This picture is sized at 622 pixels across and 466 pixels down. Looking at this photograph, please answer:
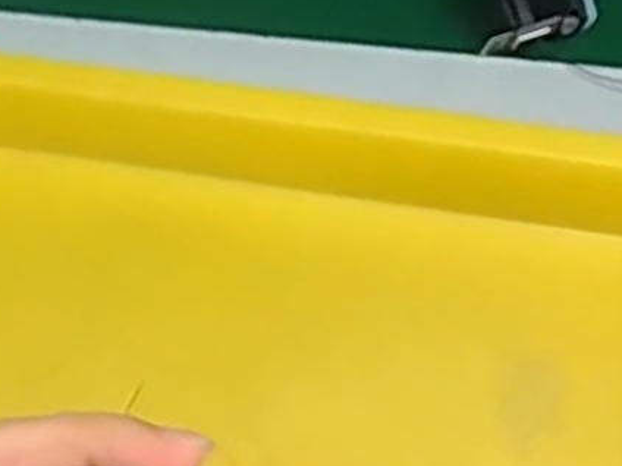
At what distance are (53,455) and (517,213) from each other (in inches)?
9.98

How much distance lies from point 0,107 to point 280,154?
0.10 m

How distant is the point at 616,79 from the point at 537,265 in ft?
0.31

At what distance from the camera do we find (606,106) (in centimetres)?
44.0

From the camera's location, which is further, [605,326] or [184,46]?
[184,46]

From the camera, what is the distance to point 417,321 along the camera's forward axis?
399mm

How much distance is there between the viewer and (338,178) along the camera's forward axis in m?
0.41

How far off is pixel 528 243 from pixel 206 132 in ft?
0.41

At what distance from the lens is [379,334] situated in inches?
15.71

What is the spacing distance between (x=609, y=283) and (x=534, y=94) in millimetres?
95

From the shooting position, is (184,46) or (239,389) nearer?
(239,389)

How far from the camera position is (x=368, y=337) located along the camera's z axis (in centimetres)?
39.9

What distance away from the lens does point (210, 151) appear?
1.361 feet

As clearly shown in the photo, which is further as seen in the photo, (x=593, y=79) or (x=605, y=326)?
(x=593, y=79)

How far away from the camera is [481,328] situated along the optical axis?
15.56 inches

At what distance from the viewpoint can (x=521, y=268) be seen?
1.307 feet

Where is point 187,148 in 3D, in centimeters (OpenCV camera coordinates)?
(-4.5, -3.0, 41.4)

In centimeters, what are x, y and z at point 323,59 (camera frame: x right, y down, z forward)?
(0.5, -7.0, 46.3)

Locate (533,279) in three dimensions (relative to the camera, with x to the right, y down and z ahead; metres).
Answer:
(0.079, 0.016, 0.396)

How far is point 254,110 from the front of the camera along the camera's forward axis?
41.8 cm

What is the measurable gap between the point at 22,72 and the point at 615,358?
0.771ft
